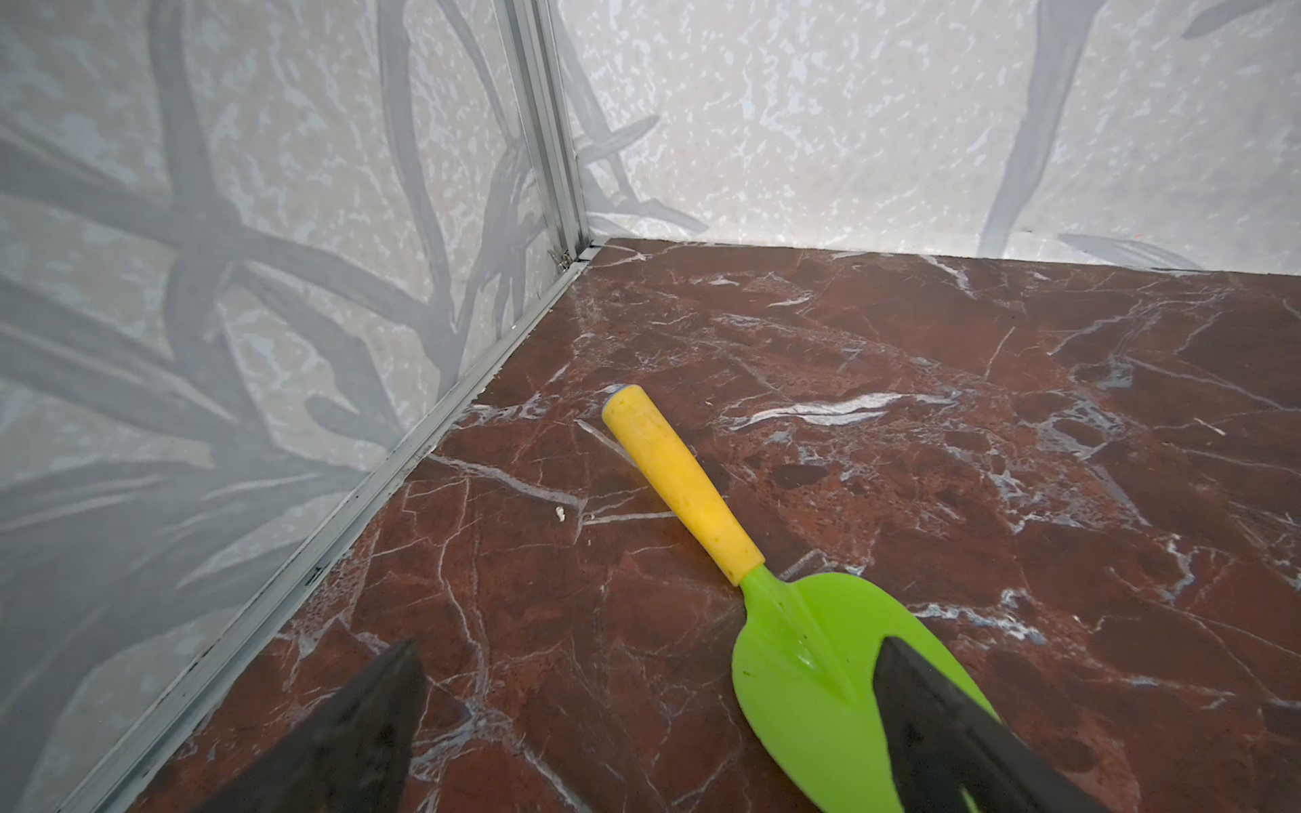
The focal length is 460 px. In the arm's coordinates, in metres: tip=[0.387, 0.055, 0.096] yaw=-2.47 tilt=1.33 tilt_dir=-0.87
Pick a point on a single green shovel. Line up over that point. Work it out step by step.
Single green shovel: at (810, 661)
Spot straight below the gripper: (674, 784)
Gap right in the picture ≈ 0.053 m
Gap up in the picture ≈ 0.032 m
Picture right, in the arm's axes = (cos(yaw), sin(yaw)) = (cos(-2.47), sin(-2.47)) = (-0.783, -0.622)
Picture up, in the arm's axes = (-sin(yaw), cos(yaw)) = (0.622, -0.783)
Move = gap right · picture right + gap up · picture up = 0.053 · (-0.783, -0.622) + 0.032 · (0.622, -0.783) = (-0.022, -0.058) m
Target = tip + move = (0.387, 0.055) + (-0.022, -0.058) = (0.365, -0.003) m
Distance to move = √((-0.022)² + (-0.058)²) = 0.062 m
Already lined up (within 0.02 m)? 0.062 ≥ 0.02, so no
